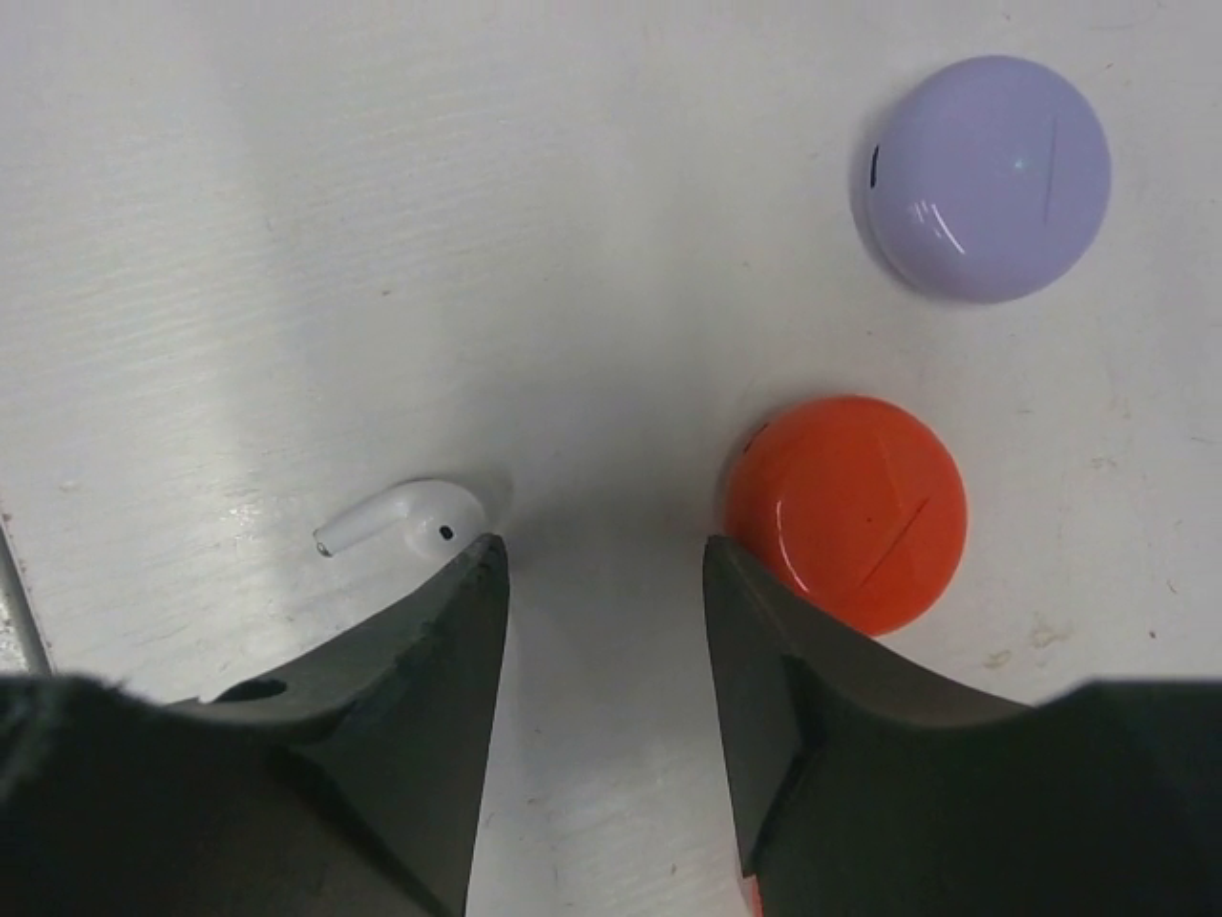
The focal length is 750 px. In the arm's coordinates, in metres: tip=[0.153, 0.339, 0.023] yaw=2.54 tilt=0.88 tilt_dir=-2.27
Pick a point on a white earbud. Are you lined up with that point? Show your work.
White earbud: pixel (443, 514)
Going straight down, the gripper lands at: (603, 548)
Error right in the image ≈ -0.033 m
Error up in the image ≈ 0.008 m
Image right, in the arm's axes = (cos(yaw), sin(yaw)) = (cos(2.54), sin(2.54)) = (-0.824, 0.566)
Image up, in the arm's axes = (-sin(yaw), cos(yaw)) = (-0.566, -0.824)
Move = error right × image right + error up × image up = -0.033 × (-0.824, 0.566) + 0.008 × (-0.566, -0.824) = (0.023, -0.025) m
New position = tip + move = (0.153, 0.339) + (0.023, -0.025) = (0.176, 0.314) m
Distance to move = √(0.023² + (-0.025)²) = 0.034 m
Lined up (within 0.02 m)? 0.034 ≥ 0.02, so no
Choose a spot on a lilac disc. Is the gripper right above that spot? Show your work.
Lilac disc: pixel (990, 167)
Going straight down, the gripper lands at: (603, 548)
Error right in the image ≈ 0.073 m
Error up in the image ≈ 0.077 m
Image right, in the arm's axes = (cos(yaw), sin(yaw)) = (cos(2.54), sin(2.54)) = (-0.824, 0.566)
Image up, in the arm's axes = (-sin(yaw), cos(yaw)) = (-0.566, -0.824)
Move = error right × image right + error up × image up = 0.073 × (-0.824, 0.566) + 0.077 × (-0.566, -0.824) = (-0.104, -0.022) m
New position = tip + move = (0.153, 0.339) + (-0.104, -0.022) = (0.049, 0.317) m
Distance to move = √((-0.104)² + (-0.022)²) = 0.106 m
Lined up (within 0.02 m)? 0.106 ≥ 0.02, so no
